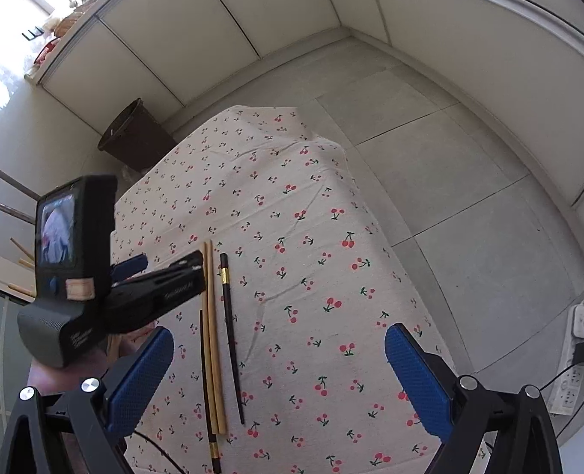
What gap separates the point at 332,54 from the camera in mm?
922

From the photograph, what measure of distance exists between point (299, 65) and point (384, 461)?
124.6 cm

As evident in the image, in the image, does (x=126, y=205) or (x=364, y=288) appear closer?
(x=364, y=288)

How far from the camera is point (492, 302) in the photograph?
0.37 meters

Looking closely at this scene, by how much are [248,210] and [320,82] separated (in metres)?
0.76

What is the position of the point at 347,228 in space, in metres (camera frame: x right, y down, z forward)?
(0.056, -0.009, 0.266)

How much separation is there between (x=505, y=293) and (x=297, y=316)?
41.6 centimetres

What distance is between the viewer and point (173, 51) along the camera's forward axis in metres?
0.79

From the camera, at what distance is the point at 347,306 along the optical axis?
0.23 meters

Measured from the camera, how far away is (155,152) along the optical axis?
899mm

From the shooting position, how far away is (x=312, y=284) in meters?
0.26

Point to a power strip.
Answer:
[570, 386]

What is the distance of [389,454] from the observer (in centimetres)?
15.3

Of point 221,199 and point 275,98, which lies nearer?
point 221,199

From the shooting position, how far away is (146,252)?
1.249 ft

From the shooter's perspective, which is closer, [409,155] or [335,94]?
[409,155]

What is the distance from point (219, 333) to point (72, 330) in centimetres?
19.0

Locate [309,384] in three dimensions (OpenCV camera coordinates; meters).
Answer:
(0.017, 0.132, 0.211)
